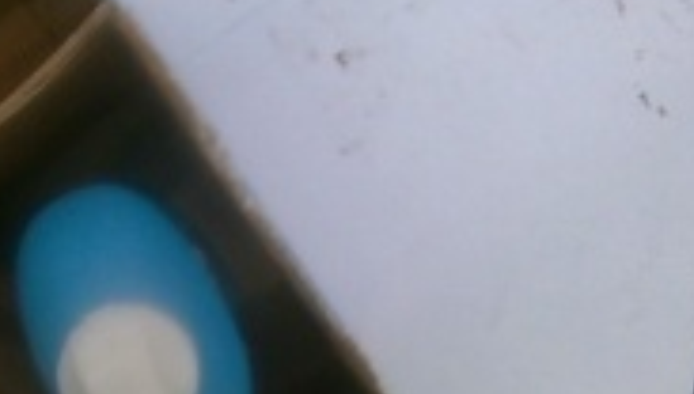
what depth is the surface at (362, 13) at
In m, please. About 0.389 m
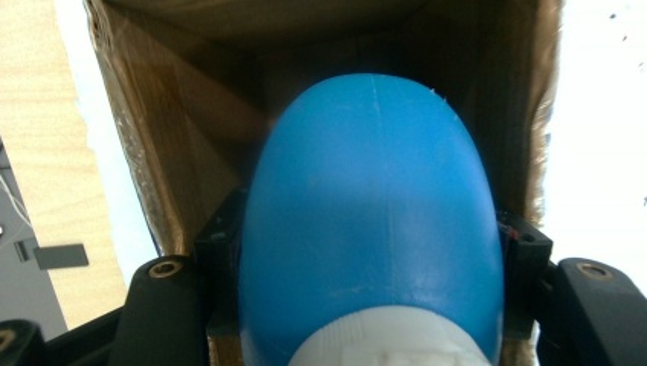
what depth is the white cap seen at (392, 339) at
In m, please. About 0.053 m
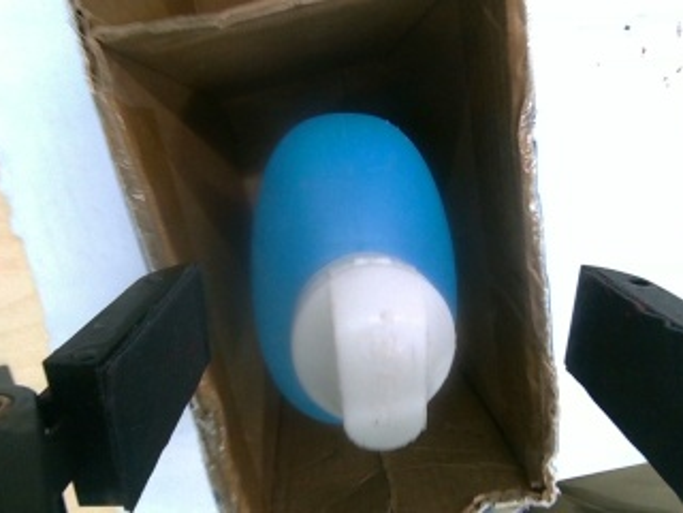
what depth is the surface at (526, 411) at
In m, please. About 0.142 m
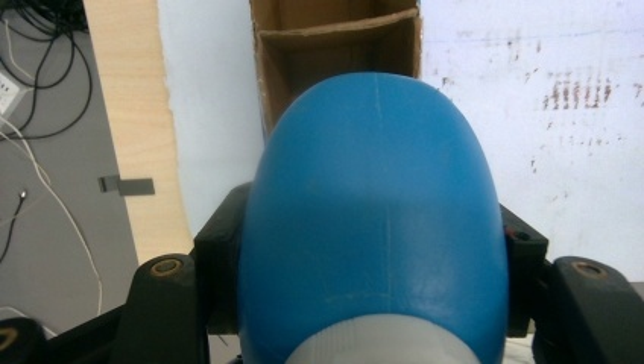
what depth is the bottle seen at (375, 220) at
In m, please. About 0.066 m
